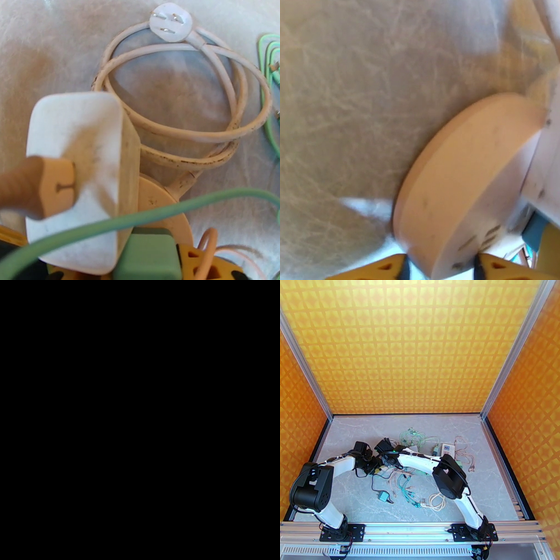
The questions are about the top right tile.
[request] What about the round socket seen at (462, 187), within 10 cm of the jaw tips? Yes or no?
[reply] Yes.
